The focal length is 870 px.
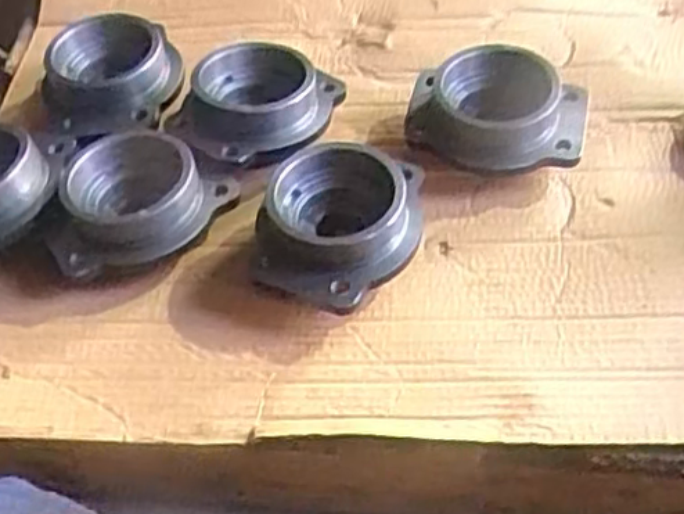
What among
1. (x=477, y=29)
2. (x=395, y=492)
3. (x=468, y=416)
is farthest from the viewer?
(x=477, y=29)

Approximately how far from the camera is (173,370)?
1.724ft

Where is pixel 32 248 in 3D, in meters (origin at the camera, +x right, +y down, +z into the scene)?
(-0.195, -0.005, 0.556)

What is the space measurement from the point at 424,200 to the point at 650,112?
0.620ft

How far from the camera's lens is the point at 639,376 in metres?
0.49

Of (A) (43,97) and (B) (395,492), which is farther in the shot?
(A) (43,97)

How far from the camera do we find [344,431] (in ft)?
1.59

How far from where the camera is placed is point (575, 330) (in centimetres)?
51.5

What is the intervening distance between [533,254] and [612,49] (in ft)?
0.73

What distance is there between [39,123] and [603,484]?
461 mm

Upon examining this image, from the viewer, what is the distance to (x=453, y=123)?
1.868ft

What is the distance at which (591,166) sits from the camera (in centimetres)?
59.5

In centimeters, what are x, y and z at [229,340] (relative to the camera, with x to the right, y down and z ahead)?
(-6.9, 5.1, 53.7)

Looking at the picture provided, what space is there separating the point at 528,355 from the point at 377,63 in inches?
11.83

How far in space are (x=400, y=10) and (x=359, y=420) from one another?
388 mm

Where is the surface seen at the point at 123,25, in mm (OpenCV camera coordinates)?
(-164, -174, 662)

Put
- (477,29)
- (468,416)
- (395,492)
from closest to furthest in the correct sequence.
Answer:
(468,416) < (395,492) < (477,29)

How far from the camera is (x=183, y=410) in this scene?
503 millimetres

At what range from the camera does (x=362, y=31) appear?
0.71 meters

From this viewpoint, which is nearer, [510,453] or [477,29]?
[510,453]

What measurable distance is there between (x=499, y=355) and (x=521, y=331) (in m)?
0.02

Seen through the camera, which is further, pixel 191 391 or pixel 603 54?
pixel 603 54

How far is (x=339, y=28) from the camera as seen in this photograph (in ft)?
2.35
